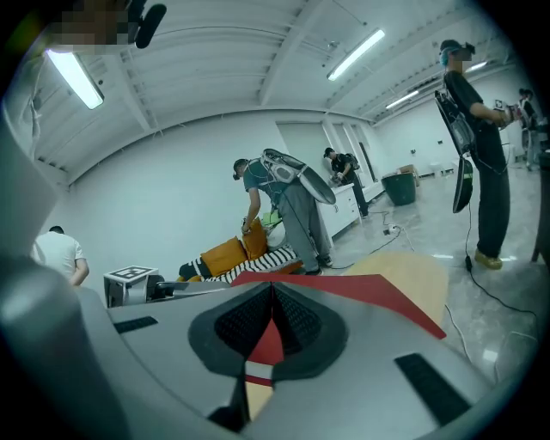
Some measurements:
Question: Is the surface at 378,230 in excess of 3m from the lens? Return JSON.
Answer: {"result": false}

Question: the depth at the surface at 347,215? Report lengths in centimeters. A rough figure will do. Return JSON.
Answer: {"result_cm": 208}

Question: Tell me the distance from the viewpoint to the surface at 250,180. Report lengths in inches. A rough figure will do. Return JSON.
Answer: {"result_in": 50}

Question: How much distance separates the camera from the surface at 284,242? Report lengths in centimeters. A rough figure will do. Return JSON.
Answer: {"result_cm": 166}

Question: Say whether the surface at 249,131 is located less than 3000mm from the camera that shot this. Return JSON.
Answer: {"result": true}

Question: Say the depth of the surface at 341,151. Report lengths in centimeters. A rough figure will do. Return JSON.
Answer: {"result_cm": 286}

